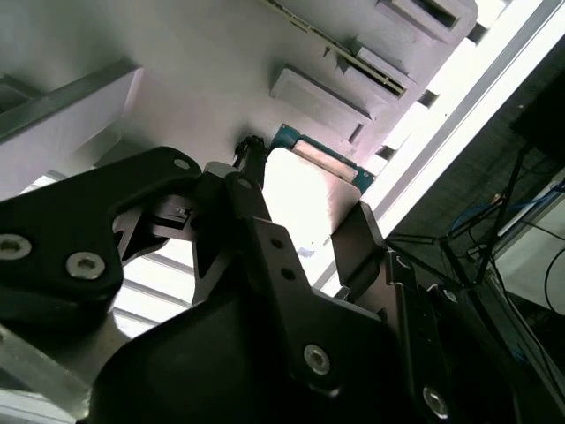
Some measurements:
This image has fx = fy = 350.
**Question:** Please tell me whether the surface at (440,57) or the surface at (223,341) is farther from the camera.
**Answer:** It would be the surface at (440,57).

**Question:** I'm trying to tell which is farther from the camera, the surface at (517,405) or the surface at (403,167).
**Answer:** The surface at (403,167) is further away.

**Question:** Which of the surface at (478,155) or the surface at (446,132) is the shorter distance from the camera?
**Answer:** The surface at (446,132), it seems.

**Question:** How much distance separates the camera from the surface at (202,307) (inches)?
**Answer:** I'd say 2.9 inches.

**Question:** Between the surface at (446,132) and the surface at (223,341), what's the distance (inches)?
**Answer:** approx 7.9 inches

